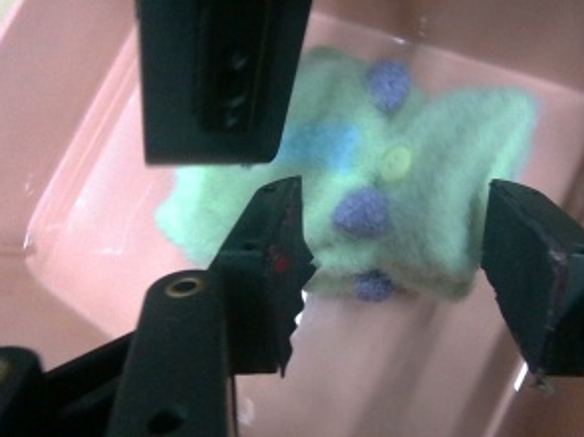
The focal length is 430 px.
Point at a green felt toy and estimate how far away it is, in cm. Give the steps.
Position in the image: (398, 153)
Edges: (318, 290), (370, 63)
Apparent span = √((370 − 318)² + (290 − 63)²) = 233 px
Real span ≈ 7.3 cm
Depth = focal length × real span / apparent span = 430 × 7.3 / 233 = 13.5 cm
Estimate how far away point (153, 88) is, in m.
0.07
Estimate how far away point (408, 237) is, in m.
0.12
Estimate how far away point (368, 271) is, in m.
0.14
